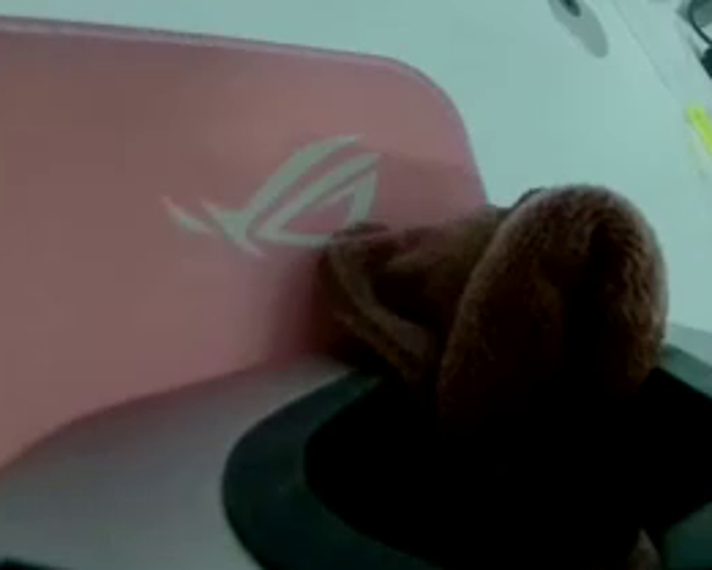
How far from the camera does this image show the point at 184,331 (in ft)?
0.33

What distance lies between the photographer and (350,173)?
0.399ft

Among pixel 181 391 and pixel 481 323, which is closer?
pixel 481 323

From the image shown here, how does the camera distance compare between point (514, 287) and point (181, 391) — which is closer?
point (514, 287)

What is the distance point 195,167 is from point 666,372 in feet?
0.38

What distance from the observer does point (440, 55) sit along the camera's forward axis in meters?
0.15

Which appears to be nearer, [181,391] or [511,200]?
[181,391]

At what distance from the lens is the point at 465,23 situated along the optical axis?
6.30 inches

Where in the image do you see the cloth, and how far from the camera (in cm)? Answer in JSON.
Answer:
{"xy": [544, 285], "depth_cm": 7.0}

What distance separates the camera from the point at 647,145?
0.696 feet

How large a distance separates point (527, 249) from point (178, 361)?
3.04 inches

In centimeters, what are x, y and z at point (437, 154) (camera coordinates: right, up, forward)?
(2.6, 4.3, 13.5)

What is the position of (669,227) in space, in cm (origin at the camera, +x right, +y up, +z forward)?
(18.2, 2.2, 19.8)

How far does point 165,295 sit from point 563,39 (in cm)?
24.0

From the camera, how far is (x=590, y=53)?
208 millimetres

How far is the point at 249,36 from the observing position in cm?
11.7

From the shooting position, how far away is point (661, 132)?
22.7cm

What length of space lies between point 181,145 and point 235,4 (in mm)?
52
